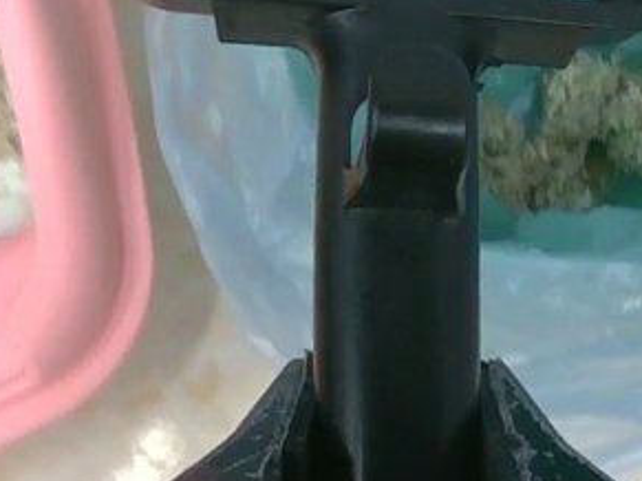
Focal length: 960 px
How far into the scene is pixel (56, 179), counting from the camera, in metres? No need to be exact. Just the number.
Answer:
0.36
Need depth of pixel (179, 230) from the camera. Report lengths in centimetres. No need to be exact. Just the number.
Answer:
45
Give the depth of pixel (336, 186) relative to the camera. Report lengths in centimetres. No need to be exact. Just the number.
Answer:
13
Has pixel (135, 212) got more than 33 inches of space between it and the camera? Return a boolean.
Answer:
False
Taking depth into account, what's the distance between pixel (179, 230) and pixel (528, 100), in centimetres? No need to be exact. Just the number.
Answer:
17
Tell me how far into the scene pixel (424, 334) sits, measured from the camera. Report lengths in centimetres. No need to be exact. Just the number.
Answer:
12
